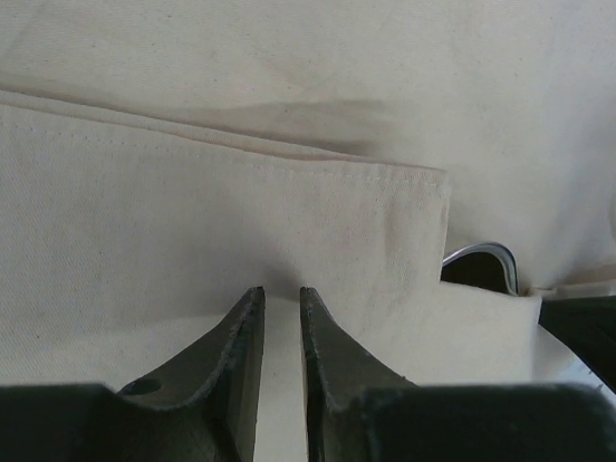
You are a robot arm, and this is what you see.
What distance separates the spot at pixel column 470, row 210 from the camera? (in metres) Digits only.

0.224

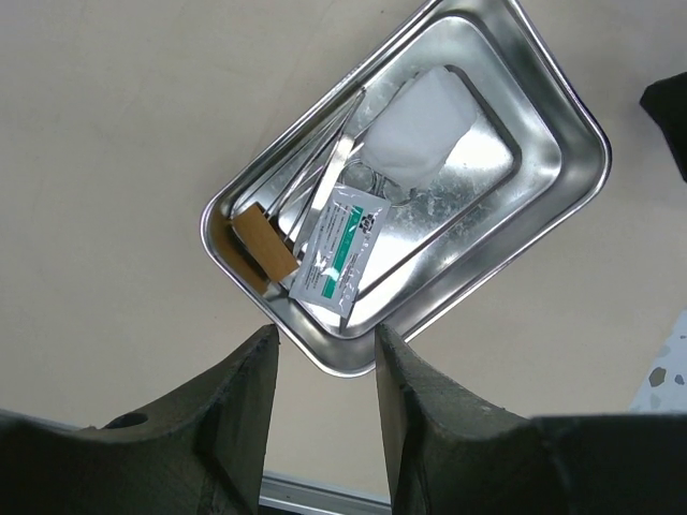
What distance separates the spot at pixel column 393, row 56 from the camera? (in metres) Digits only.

0.281

